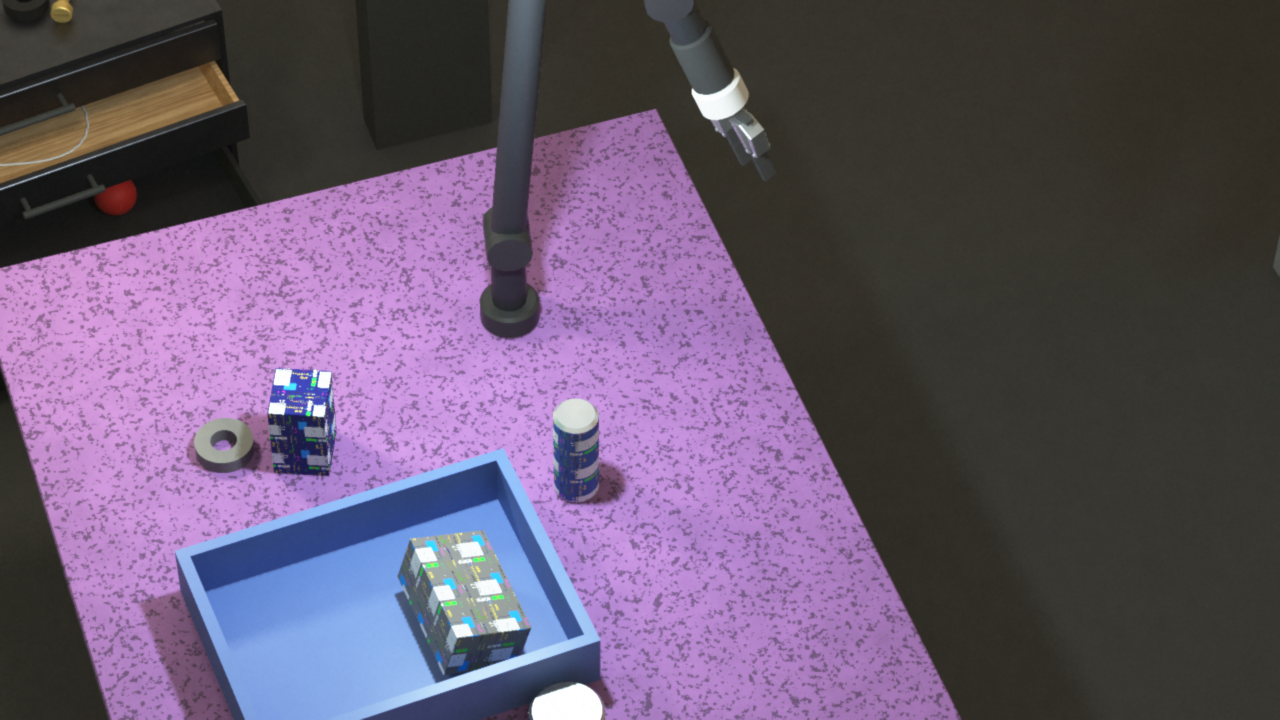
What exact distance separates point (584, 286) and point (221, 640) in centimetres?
72.6

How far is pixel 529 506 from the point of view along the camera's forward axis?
406.0 centimetres

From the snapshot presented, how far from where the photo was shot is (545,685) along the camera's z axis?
3.957 metres

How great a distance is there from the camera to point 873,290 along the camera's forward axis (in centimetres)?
522.2

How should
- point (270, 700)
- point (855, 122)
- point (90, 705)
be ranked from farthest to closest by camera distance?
point (855, 122) → point (90, 705) → point (270, 700)

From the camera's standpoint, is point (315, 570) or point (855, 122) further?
point (855, 122)

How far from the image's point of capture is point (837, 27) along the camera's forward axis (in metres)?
5.591

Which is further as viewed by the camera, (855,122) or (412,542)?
(855,122)

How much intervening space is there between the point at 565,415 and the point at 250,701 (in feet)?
1.645

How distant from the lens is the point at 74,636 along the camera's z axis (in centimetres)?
479.4

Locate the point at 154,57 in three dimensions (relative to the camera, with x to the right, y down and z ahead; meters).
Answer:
(-0.685, -0.427, 4.988)

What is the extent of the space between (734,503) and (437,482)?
0.354m

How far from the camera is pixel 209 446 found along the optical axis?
13.739 ft

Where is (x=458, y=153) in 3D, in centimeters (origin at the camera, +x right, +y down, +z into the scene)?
(-27.7, -31.5, 540.1)

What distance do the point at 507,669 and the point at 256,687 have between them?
29.5 centimetres

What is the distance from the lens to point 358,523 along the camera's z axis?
4.088 metres

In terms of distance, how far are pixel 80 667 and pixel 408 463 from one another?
0.794 meters

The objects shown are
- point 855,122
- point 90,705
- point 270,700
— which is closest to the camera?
point 270,700

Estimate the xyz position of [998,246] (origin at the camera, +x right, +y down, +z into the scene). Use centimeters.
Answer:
(53.6, -17.0, 528.2)

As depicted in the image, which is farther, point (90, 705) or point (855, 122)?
point (855, 122)

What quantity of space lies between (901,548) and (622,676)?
0.991 meters

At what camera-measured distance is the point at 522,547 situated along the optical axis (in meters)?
4.109

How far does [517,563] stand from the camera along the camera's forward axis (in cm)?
409.6
